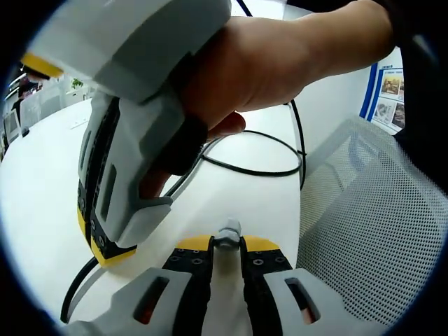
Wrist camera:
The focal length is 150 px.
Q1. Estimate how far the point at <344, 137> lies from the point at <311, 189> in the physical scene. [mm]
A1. 133 mm

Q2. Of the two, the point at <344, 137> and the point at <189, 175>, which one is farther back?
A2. the point at <344, 137>

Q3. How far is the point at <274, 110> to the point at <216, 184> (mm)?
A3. 824 mm

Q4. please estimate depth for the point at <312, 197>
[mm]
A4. 246 mm

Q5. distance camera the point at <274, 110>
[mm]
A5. 845 mm

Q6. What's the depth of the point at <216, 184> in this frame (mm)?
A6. 196 mm

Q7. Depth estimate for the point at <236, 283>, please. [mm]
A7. 97 mm

